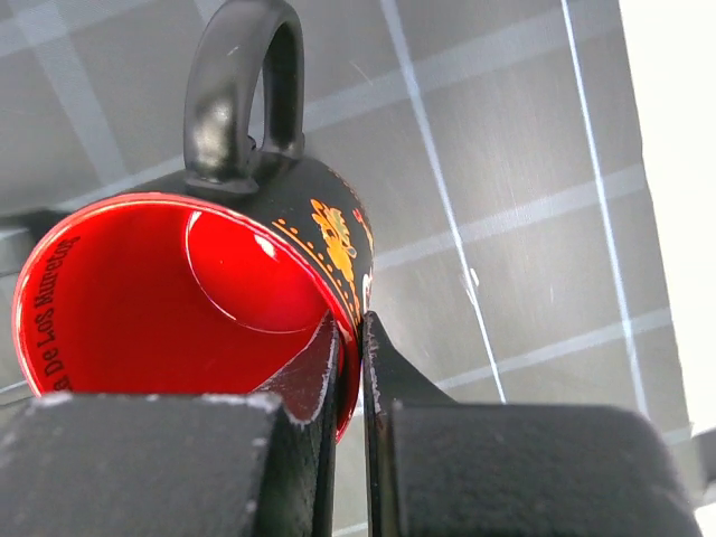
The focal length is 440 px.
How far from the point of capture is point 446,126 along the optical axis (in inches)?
11.77

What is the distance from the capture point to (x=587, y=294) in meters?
0.329

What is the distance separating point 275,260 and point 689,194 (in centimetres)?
30.7

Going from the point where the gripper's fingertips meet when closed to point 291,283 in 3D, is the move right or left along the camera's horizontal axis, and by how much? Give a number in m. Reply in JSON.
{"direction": "left", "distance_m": 0.026}

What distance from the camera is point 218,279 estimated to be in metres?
0.188

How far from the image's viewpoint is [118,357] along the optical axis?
158 millimetres

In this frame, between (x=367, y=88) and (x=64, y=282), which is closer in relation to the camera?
(x=64, y=282)

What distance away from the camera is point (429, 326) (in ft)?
1.096

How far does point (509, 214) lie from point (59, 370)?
0.278 metres

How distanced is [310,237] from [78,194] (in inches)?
10.41

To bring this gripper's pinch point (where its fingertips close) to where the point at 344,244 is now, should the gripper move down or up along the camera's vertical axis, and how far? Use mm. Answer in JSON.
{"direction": "up", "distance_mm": 26}

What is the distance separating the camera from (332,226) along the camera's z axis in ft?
0.465

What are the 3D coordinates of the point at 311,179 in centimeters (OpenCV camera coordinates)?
(-1.7, -3.1, 15.4)

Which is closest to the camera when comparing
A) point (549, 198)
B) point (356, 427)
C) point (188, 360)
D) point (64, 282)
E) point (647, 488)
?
point (647, 488)

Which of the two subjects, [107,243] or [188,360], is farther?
[188,360]

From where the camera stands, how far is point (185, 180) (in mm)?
116

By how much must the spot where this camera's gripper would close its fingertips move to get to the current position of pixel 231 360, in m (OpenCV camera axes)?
(-0.051, 0.021, 0.035)

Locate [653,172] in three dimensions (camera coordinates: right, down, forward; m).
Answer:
(0.209, -0.068, 0.308)

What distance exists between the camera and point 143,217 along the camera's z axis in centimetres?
15.4

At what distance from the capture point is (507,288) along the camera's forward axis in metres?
0.327

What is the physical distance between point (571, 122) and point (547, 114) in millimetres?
18

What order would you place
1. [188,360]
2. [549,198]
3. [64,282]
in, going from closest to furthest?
[64,282], [188,360], [549,198]

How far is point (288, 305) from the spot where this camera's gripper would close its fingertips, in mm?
51

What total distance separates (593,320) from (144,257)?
0.314 metres

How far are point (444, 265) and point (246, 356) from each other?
0.180m

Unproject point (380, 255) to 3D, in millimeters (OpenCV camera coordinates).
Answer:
(15, -9, 320)
